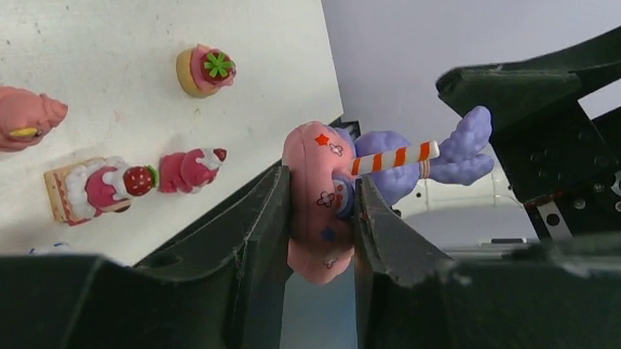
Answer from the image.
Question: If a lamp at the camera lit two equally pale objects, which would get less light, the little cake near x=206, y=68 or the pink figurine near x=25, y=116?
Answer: The little cake

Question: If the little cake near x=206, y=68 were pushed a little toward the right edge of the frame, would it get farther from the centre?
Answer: No

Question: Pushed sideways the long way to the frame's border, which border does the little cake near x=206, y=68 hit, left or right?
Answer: Right

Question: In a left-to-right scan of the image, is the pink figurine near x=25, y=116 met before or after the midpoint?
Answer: Before

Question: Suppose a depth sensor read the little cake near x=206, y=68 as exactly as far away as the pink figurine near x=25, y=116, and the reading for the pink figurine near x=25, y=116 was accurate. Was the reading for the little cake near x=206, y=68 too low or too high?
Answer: Too low

